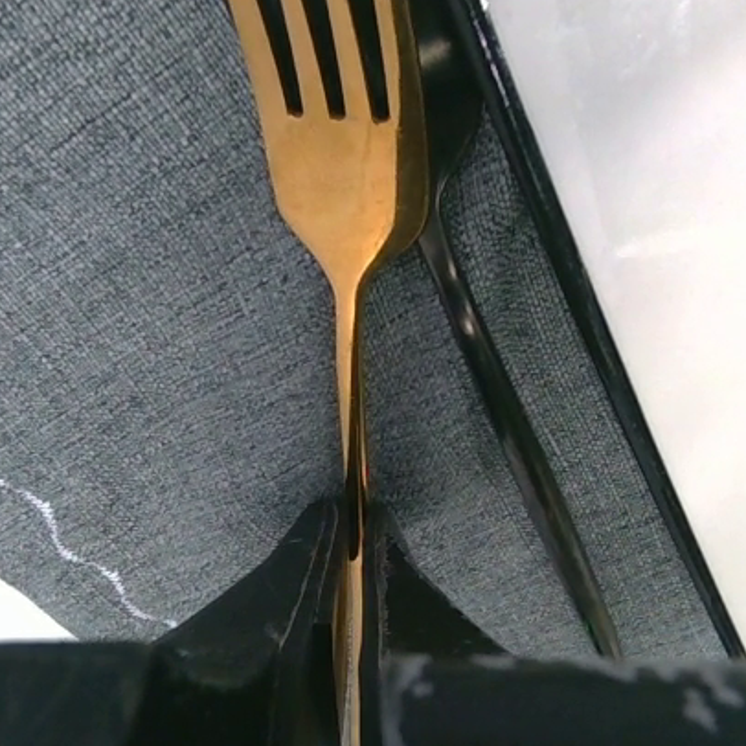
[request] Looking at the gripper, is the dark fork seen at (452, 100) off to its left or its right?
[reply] right
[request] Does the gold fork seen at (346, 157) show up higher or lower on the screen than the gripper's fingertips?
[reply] higher
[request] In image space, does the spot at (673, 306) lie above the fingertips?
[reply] yes
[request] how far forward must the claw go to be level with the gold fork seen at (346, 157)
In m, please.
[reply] 0.010
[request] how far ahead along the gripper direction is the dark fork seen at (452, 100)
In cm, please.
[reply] 1.7
